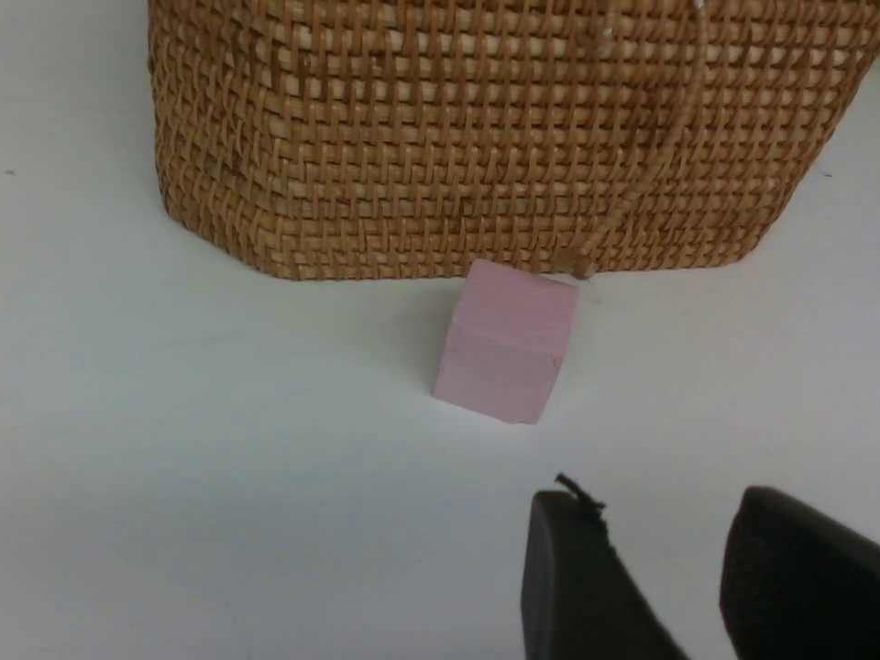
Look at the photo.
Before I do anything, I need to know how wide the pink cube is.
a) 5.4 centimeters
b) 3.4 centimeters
b
